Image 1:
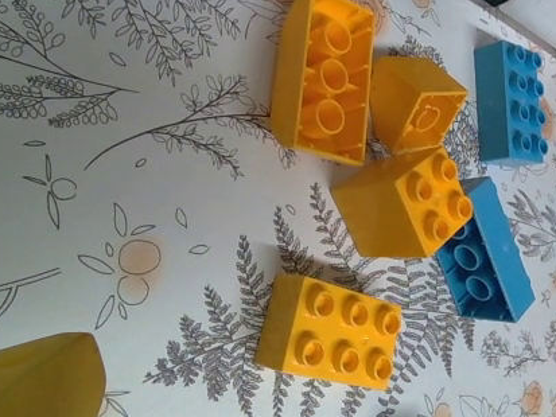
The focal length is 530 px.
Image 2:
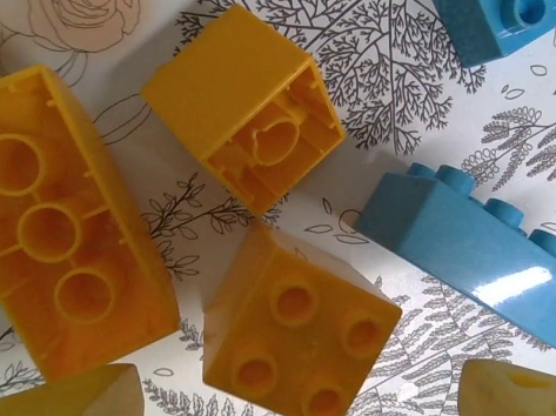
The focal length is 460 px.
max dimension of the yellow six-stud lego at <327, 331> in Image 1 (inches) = 2.0
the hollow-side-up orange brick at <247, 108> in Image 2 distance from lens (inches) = 3.6
